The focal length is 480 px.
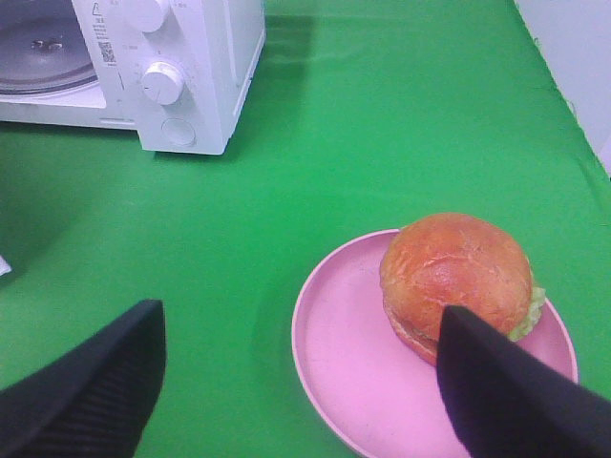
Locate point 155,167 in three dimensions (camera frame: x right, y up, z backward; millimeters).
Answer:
(-171, 50, -544)

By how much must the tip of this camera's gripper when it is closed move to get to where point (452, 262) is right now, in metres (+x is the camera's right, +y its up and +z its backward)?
(0.099, -0.004, -0.203)

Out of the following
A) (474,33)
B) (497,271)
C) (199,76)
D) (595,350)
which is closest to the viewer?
(497,271)

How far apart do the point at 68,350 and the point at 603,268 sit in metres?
0.475

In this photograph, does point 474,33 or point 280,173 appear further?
point 474,33

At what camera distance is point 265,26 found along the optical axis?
2.563 feet

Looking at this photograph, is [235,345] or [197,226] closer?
[235,345]

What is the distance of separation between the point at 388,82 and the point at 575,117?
0.240m

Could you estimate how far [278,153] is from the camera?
0.561 meters

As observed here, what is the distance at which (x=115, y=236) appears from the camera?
47.4 centimetres

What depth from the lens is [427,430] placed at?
344mm

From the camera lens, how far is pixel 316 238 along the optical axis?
471 mm

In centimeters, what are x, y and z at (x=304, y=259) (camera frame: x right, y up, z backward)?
(-0.2, -4.6, -45.4)

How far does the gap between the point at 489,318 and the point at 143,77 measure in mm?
364

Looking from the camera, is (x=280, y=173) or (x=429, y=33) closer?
(x=280, y=173)

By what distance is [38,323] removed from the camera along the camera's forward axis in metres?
0.408

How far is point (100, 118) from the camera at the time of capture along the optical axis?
51.6 cm

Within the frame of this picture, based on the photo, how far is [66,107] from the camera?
1.668 feet

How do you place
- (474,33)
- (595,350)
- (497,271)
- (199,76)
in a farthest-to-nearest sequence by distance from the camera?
(474,33), (199,76), (595,350), (497,271)

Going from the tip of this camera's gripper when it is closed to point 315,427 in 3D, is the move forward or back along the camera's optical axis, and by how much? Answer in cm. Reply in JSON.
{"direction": "forward", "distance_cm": 22.8}

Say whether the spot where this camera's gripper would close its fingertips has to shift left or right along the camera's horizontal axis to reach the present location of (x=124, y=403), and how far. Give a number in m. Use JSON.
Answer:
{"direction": "left", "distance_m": 0.035}

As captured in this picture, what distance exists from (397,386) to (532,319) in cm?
11.1

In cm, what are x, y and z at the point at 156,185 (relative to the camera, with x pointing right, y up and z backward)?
(-16.4, 2.8, -52.4)

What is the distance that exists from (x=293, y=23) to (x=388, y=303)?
579mm

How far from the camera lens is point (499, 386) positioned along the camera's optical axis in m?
0.092

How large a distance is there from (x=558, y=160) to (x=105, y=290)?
50.0cm

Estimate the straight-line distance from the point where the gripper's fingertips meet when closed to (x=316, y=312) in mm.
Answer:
287
